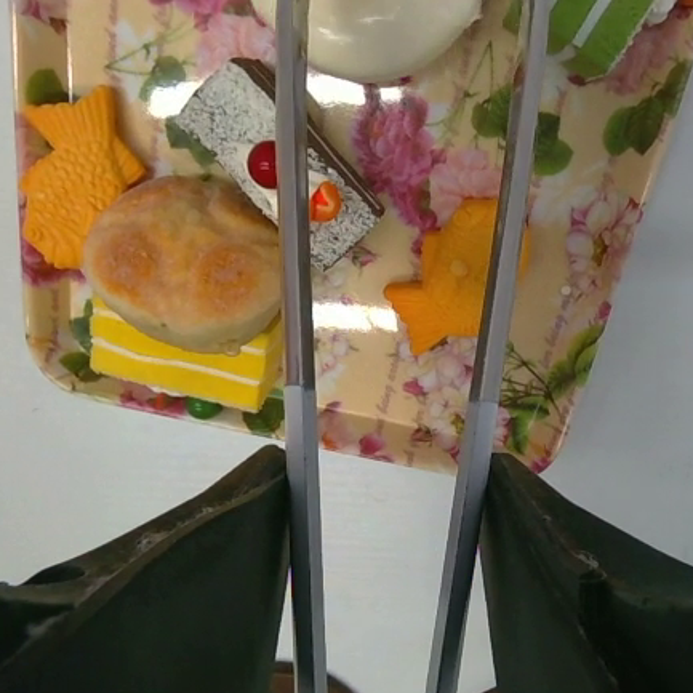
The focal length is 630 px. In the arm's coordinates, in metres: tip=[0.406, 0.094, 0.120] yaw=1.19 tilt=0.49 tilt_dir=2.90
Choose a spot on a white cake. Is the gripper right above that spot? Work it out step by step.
White cake: pixel (368, 32)
Spot straight below the gripper: (407, 336)
Offset right in the picture ≈ -0.011 m
Offset up in the picture ≈ 0.097 m
Picture right, in the arm's axes = (cos(yaw), sin(yaw)) = (cos(1.19), sin(1.19)) = (0.372, 0.928)
Picture up, in the arm's axes = (-sin(yaw), cos(yaw)) = (-0.928, 0.372)
Move = offset right × picture right + offset up × picture up = -0.011 × (0.372, 0.928) + 0.097 × (-0.928, 0.372) = (-0.094, 0.026) m
Goal = tip + move = (0.406, 0.094) + (-0.094, 0.026) = (0.312, 0.120) m
Length of the move = √((-0.094)² + 0.026²) = 0.098 m
Lined up (within 0.02 m)? 0.098 ≥ 0.02, so no
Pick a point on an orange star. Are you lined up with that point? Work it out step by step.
Orange star: pixel (440, 288)
Spot straight below the gripper: (407, 336)
Offset right in the picture ≈ 0.012 m
Offset up in the picture ≈ 0.020 m
Picture right, in the arm's axes = (cos(yaw), sin(yaw)) = (cos(1.19), sin(1.19)) = (0.372, 0.928)
Picture up, in the arm's axes = (-sin(yaw), cos(yaw)) = (-0.928, 0.372)
Move = offset right × picture right + offset up × picture up = 0.012 × (0.372, 0.928) + 0.020 × (-0.928, 0.372) = (-0.014, 0.019) m
Goal = tip + move = (0.406, 0.094) + (-0.014, 0.019) = (0.392, 0.113) m
Length of the move = √((-0.014)² + 0.019²) = 0.024 m
Lined up (within 0.02 m)? 0.024 ≥ 0.02, so no
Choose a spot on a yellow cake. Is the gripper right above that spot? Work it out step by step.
Yellow cake: pixel (183, 367)
Spot straight below the gripper: (407, 336)
Offset right in the picture ≈ -0.080 m
Offset up in the picture ≈ -0.008 m
Picture right, in the arm's axes = (cos(yaw), sin(yaw)) = (cos(1.19), sin(1.19)) = (0.372, 0.928)
Picture up, in the arm's axes = (-sin(yaw), cos(yaw)) = (-0.928, 0.372)
Move = offset right × picture right + offset up × picture up = -0.080 × (0.372, 0.928) + (-0.008) × (-0.928, 0.372) = (-0.022, -0.077) m
Goal = tip + move = (0.406, 0.094) + (-0.022, -0.077) = (0.384, 0.017) m
Length of the move = √((-0.022)² + (-0.077)²) = 0.080 m
Lined up (within 0.02 m)? 0.080 ≥ 0.02, so no
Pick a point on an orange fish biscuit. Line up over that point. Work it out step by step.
Orange fish biscuit: pixel (77, 168)
Spot straight below the gripper: (407, 336)
Offset right in the picture ≈ -0.113 m
Offset up in the picture ≈ 0.058 m
Picture right, in the arm's axes = (cos(yaw), sin(yaw)) = (cos(1.19), sin(1.19)) = (0.372, 0.928)
Picture up, in the arm's axes = (-sin(yaw), cos(yaw)) = (-0.928, 0.372)
Move = offset right × picture right + offset up × picture up = -0.113 × (0.372, 0.928) + 0.058 × (-0.928, 0.372) = (-0.096, -0.083) m
Goal = tip + move = (0.406, 0.094) + (-0.096, -0.083) = (0.310, 0.011) m
Length of the move = √((-0.096)² + (-0.083)²) = 0.127 m
Already lined up (within 0.02 m)? 0.127 ≥ 0.02, so no
